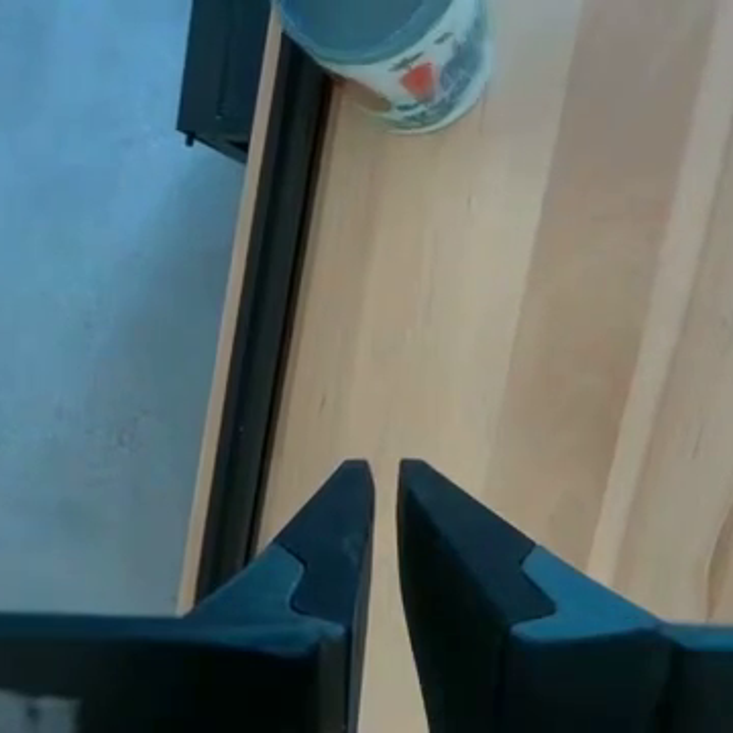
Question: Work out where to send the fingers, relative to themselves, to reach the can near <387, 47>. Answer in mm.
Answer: Right: 11 mm, up: 81 mm and forward: 137 mm.

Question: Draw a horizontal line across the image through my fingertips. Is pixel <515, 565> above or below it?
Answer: Below.

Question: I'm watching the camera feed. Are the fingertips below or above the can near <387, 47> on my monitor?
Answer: Below.

